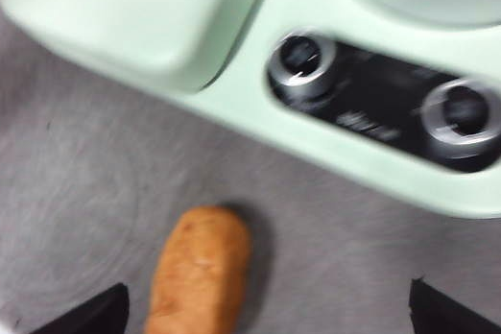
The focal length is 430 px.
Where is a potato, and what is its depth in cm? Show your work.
Position in the image: (200, 275)
Edges: (154, 275), (244, 291)
Size in pixels = √((244 - 154)² + (291 - 275)²) = 91 px
Actual size ≈ 5.5 cm
Distance from the camera = focal length · actual size / size in pixels = 430 · 5.5 / 91 = 26.0 cm
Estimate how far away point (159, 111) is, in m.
0.334
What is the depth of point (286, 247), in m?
0.285
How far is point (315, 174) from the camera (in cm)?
29.0
